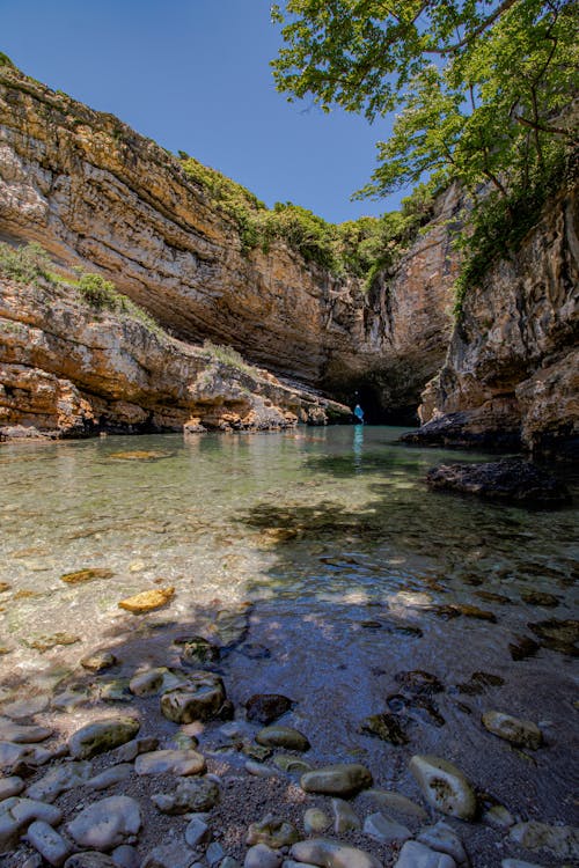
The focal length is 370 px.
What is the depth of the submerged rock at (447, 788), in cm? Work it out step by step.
Endpoints: (413, 756), (474, 818)
Actual span ≈ 29.1 cm
Span in pixels = √((474 - 413)² + (818 - 756)²) = 87 px
Depth = focal length × actual span / span in pixels = 370 × 29.1 / 87 = 123.8 cm
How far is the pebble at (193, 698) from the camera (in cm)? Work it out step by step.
Endpoints: (160, 698), (227, 698)
Actual span ≈ 29.6 cm
Span in pixels = 227 - 160 = 67 px
Depth = focal length × actual span / span in pixels = 370 × 29.6 / 67 = 163.5 cm
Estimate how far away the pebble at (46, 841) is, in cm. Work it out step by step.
Endpoints: (30, 825), (66, 860)
Actual span ≈ 13.5 cm
Span in pixels = √((66 - 30)² + (860 - 825)²) = 50 px
Depth = focal length × actual span / span in pixels = 370 × 13.5 / 50 = 99.9 cm
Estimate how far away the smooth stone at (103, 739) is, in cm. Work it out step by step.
Endpoints: (68, 750), (138, 722)
Actual span ≈ 29.0 cm
Span in pixels = √((138 - 68)² + (750 - 722)²) = 75 px
Depth = focal length × actual span / span in pixels = 370 × 29.0 / 75 = 143.1 cm
